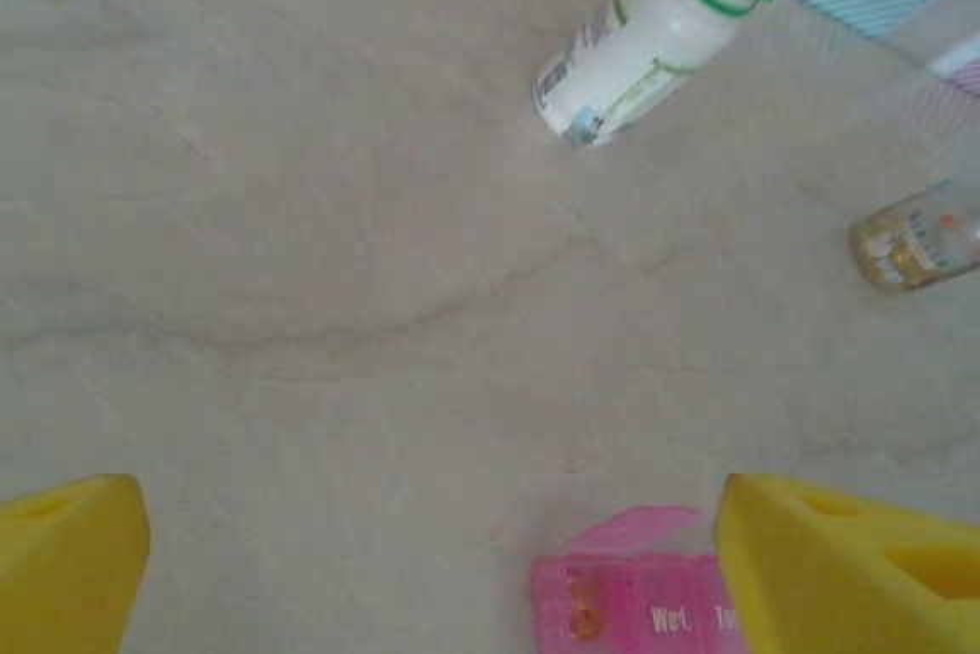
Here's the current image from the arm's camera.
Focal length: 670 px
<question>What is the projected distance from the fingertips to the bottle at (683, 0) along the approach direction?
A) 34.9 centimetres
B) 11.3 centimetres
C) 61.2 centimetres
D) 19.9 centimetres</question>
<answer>D</answer>
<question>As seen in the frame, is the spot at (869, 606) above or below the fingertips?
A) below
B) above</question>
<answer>A</answer>
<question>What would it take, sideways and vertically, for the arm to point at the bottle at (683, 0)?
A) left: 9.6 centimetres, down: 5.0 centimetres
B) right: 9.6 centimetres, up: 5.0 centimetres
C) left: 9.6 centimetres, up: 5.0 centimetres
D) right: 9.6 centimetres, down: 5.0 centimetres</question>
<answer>B</answer>
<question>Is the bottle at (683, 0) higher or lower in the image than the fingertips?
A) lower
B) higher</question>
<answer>B</answer>
